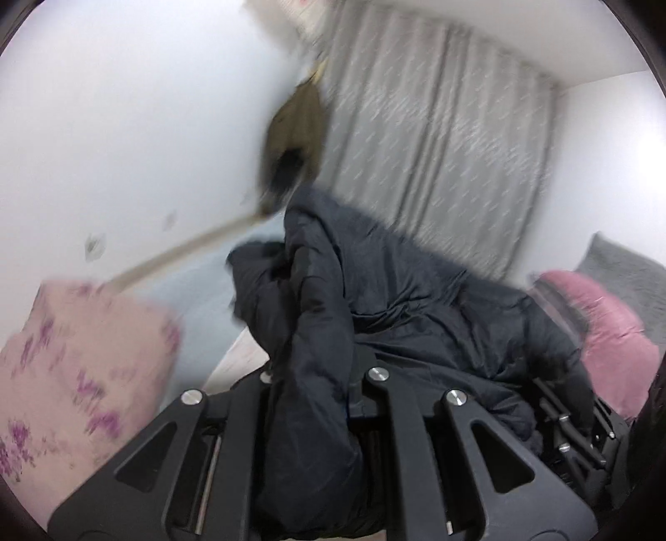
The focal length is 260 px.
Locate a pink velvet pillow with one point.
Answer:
(608, 333)

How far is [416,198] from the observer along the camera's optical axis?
2059 millimetres

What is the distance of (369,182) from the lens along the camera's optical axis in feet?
7.419

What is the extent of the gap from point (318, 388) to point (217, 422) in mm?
34

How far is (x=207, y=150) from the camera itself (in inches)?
51.51

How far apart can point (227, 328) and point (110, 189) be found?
34.17 inches

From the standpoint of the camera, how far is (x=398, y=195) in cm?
217.6

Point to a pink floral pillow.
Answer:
(83, 366)

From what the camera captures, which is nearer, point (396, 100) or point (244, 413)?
point (244, 413)

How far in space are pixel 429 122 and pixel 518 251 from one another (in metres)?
1.377

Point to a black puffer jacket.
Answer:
(416, 316)

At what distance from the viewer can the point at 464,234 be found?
6.313 ft

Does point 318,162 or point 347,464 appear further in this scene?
point 318,162

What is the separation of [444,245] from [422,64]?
5.623 ft

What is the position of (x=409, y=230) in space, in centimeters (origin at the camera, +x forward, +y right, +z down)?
(216.0, 78.1, -31.8)

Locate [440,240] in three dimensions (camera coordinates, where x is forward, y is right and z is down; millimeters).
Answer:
(2028, 1024, -223)

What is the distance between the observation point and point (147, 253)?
3.588ft

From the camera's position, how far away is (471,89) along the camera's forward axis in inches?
59.12

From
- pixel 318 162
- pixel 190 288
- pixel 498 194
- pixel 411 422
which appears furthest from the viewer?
pixel 318 162

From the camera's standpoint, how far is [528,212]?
1.629 meters
